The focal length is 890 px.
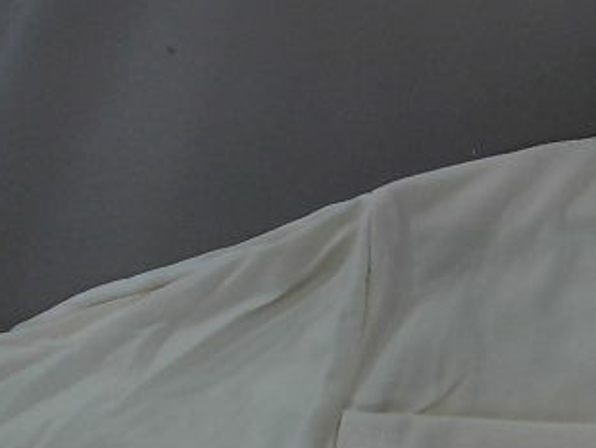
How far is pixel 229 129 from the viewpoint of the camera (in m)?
0.364

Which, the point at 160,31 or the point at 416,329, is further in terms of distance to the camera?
the point at 160,31

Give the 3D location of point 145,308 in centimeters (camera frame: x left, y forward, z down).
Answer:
(5.7, 34.2, 3.1)

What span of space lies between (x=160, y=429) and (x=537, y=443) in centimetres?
13.0

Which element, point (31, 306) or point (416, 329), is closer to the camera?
point (416, 329)

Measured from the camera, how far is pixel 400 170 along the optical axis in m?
0.336

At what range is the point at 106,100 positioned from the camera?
0.388 metres

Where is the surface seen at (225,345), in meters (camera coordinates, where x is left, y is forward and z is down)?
(0.026, 0.328, 0.043)

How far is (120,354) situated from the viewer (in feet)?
1.107

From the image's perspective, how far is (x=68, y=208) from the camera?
37.2 centimetres

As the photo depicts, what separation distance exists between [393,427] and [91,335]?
12.0 centimetres

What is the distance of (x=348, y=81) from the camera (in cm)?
35.7

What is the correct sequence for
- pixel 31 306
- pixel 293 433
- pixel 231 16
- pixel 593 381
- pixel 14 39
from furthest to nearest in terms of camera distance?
pixel 14 39, pixel 231 16, pixel 31 306, pixel 293 433, pixel 593 381

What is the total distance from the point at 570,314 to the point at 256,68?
0.539 ft

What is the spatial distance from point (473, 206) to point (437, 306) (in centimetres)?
3.9

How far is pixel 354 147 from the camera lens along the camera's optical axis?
345mm

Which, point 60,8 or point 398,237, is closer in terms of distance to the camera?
point 398,237

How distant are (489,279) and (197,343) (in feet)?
0.355

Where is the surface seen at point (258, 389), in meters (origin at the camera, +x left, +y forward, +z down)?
(0.013, 0.318, 0.058)

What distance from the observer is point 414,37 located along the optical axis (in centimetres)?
35.6

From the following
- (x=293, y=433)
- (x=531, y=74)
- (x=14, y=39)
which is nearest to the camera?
(x=293, y=433)

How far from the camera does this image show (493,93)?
337 millimetres

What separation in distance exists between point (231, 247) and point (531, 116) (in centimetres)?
12.4
